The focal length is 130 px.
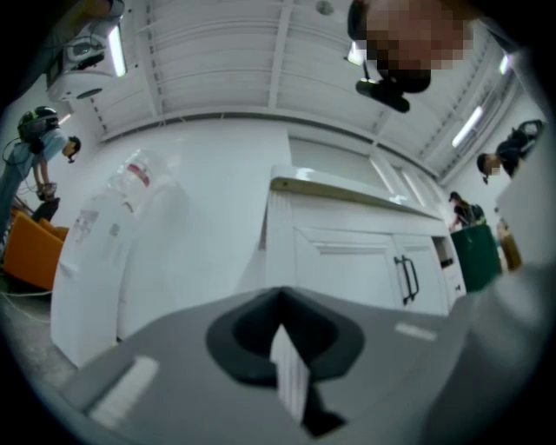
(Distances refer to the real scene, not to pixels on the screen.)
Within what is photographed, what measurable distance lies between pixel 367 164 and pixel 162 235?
105.83 inches

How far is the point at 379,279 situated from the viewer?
233mm

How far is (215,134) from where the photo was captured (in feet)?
4.26

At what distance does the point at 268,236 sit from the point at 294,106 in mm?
2254

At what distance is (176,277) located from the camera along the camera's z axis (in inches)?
22.37

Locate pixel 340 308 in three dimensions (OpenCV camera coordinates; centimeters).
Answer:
(3.8, 5.4, 6.9)

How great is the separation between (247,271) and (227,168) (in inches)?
33.58

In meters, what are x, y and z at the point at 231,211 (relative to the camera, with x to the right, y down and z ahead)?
(-0.309, -0.073, 0.818)

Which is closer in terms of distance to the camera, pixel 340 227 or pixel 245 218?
pixel 340 227

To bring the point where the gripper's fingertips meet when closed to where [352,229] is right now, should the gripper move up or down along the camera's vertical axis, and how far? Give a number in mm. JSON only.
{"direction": "up", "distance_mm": 37}

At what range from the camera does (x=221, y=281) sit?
1.995 ft

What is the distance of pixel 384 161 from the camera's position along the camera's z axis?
1715 mm

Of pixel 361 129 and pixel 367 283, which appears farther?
pixel 361 129

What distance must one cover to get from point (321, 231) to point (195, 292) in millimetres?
683

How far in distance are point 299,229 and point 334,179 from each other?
0.16 metres

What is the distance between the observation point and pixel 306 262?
0.23 meters

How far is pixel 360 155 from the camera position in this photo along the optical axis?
6.392ft

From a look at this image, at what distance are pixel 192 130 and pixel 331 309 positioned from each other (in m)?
2.12

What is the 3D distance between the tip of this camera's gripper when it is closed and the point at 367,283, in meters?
0.22

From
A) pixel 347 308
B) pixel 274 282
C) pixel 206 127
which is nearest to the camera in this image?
pixel 347 308

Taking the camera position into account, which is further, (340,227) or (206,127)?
(206,127)

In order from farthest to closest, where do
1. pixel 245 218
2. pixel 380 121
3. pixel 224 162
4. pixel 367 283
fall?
pixel 380 121, pixel 224 162, pixel 245 218, pixel 367 283

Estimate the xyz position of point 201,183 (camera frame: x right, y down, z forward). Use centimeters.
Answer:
(-59.8, -30.0, 89.6)

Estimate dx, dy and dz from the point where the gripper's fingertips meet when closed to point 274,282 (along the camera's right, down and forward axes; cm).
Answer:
(-1.6, 4.3, 8.9)

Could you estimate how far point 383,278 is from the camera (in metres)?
0.23

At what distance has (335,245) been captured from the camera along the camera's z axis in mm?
252

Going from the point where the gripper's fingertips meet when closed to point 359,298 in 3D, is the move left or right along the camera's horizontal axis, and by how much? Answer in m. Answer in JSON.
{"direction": "right", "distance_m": 0.146}
